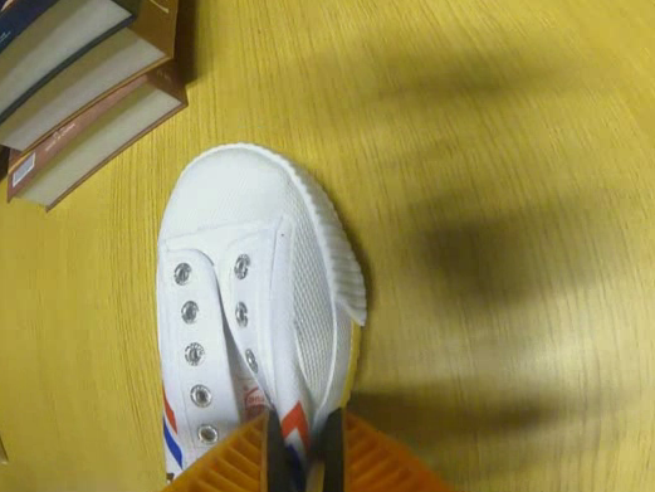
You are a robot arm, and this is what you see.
<question>What's the z-distance of the spot at pixel x=186, y=417 from the camera?</question>
<answer>It's roughly 13.9 centimetres from the lens.</answer>
<question>What's the z-distance of the white canvas sneaker located at x=248, y=291 from the camera?</question>
<answer>It's roughly 14.6 centimetres from the lens.</answer>
<question>What's the z-distance of the wooden table located at x=562, y=162 from the camera?</question>
<answer>It's roughly 15.9 centimetres from the lens.</answer>
